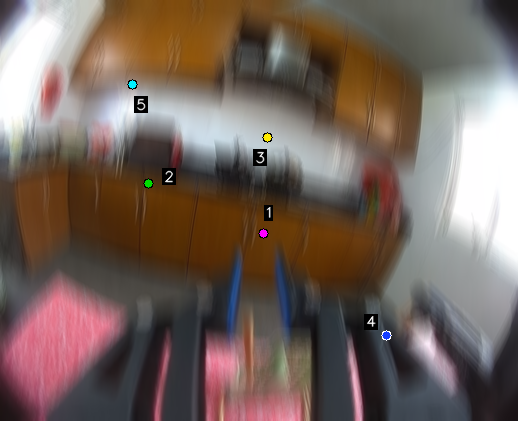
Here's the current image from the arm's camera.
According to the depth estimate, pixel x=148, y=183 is 1.2 m from the camera.
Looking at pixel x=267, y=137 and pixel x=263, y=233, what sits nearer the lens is pixel x=263, y=233.
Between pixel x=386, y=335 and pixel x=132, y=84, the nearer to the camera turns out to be pixel x=386, y=335.
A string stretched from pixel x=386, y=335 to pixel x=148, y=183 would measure 1.4 m.
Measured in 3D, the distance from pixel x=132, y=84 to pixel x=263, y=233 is 1.9 m.
